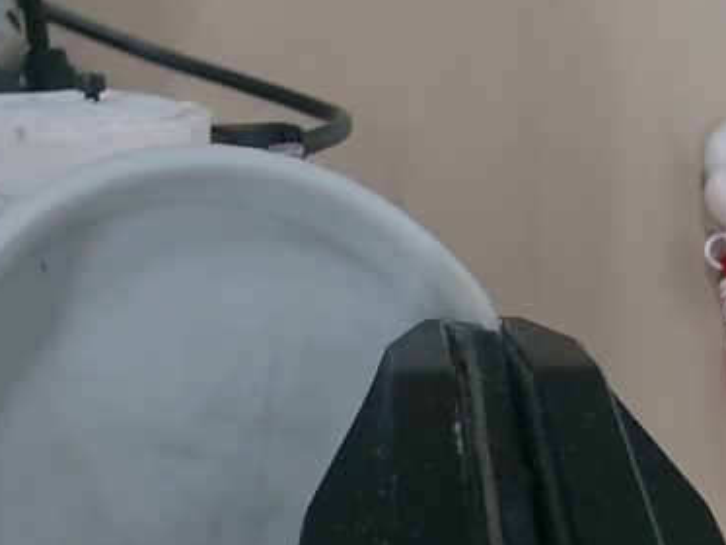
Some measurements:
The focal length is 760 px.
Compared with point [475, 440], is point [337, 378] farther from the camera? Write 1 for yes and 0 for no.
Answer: 1
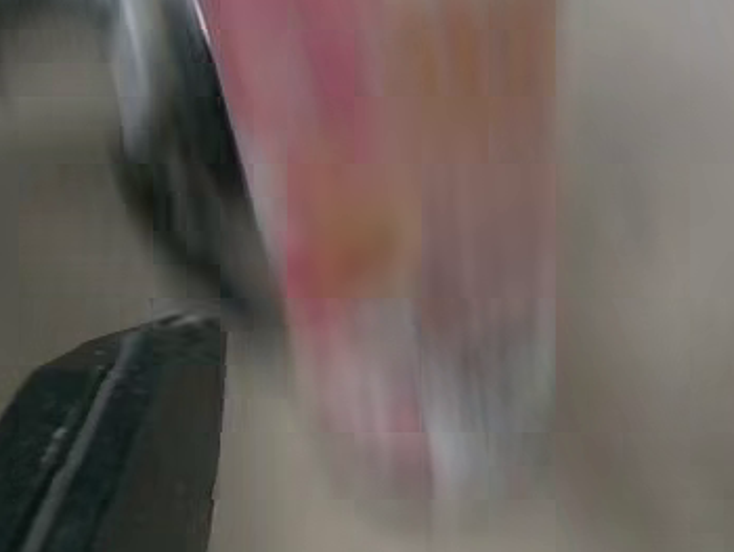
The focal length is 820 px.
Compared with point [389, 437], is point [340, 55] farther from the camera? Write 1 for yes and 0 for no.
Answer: 0
